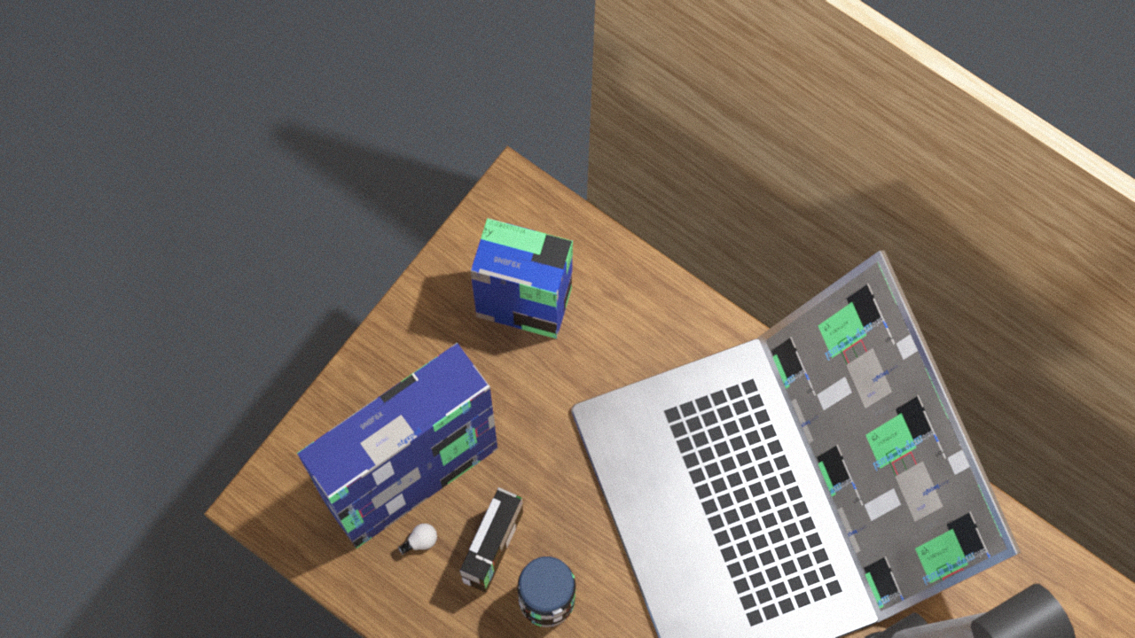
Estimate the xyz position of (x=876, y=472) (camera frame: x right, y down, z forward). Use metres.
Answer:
(0.337, 0.168, 2.010)

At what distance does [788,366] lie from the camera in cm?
209.6

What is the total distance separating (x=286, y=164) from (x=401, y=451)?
1.196 metres

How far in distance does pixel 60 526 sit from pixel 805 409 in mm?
1246

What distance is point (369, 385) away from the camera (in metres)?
2.123

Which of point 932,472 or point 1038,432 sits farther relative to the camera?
point 1038,432

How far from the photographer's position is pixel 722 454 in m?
2.087

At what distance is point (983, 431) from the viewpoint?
8.332 feet

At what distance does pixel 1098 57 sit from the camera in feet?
9.853

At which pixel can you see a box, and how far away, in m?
[403,446], 1.829 m

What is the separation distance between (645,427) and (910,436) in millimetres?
305

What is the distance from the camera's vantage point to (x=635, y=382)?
2.114 m

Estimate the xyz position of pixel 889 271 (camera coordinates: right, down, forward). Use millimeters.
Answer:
(345, -51, 1968)

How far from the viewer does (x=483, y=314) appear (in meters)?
2.129

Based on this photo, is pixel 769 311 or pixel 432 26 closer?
pixel 769 311

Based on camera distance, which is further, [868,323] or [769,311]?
[769,311]

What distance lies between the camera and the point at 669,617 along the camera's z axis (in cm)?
203.1

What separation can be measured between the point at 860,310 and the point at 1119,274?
0.273 metres
